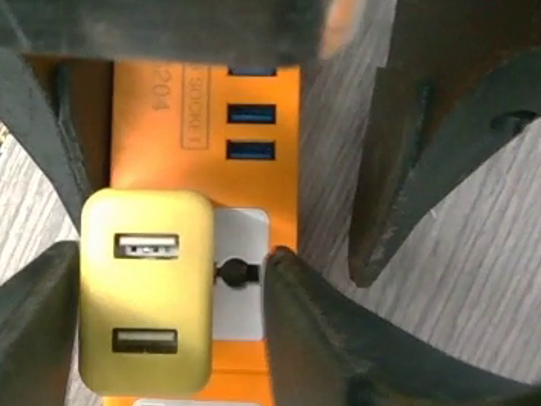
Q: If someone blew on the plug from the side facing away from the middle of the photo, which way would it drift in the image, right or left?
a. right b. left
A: a
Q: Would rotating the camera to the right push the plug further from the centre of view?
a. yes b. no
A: a
